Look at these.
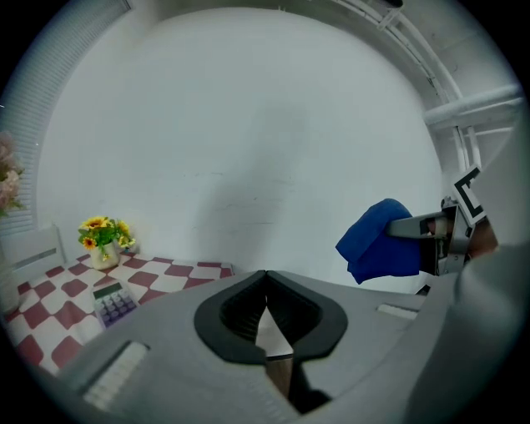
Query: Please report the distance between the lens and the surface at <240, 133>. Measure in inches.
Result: The camera is 14.8 in from the surface at <240, 133>.
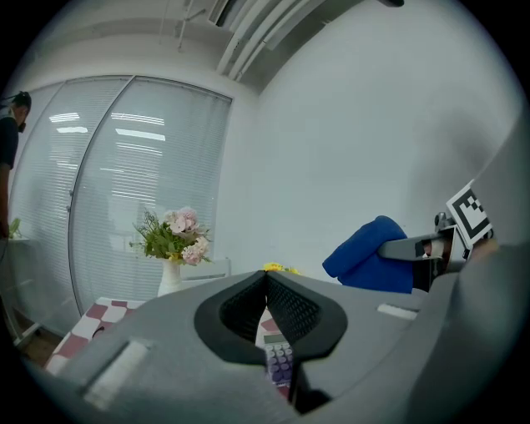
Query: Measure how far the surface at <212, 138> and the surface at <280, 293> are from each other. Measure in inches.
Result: They're about 43.4 in apart.
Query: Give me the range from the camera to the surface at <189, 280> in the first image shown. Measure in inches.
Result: Roughly 11.5 in.
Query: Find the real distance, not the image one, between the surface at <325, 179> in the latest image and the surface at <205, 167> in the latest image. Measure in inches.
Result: Just about 31.0 in.
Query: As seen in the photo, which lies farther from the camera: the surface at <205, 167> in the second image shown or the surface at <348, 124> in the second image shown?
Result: The surface at <205, 167> in the second image shown.
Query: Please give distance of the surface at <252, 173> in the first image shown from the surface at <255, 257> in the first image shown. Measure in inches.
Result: ~11.1 in
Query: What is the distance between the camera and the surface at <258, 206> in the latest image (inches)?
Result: It's 34.5 in away.
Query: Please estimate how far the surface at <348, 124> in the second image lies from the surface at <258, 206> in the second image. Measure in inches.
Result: About 27.3 in apart.
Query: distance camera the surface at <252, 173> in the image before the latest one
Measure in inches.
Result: 15.6 in from the camera.
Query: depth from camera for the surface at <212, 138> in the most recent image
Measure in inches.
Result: Maybe 34.3 in.
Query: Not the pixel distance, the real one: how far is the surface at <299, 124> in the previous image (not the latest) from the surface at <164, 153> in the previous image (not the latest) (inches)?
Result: Close to 19.4 in.
